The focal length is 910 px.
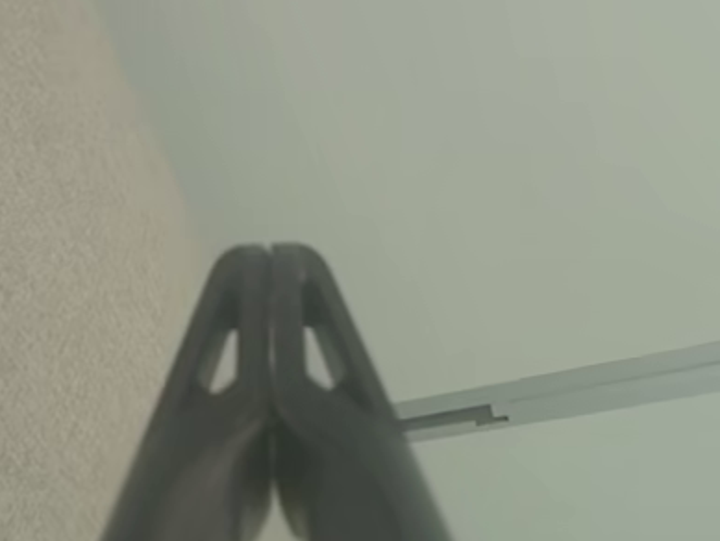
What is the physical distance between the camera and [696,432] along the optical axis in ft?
3.40

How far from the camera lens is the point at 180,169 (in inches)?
32.44

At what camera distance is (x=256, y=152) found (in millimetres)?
819

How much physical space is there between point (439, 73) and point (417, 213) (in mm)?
141

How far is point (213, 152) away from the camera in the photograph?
817 millimetres

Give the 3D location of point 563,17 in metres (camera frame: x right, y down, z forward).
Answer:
(0.170, -0.212, 0.765)

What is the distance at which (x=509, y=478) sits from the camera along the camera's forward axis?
1065 mm

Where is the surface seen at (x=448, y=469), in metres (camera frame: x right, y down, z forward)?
(0.098, 0.221, 1.048)

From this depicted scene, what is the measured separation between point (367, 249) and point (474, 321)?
0.14m

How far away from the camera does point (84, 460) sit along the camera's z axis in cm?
29.3

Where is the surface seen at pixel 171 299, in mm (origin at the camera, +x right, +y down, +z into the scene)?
(-86, 13, 414)

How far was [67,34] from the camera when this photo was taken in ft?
1.21

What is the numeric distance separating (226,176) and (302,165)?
0.07 m

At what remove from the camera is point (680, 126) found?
2.723ft

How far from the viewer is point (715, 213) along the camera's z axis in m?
0.88
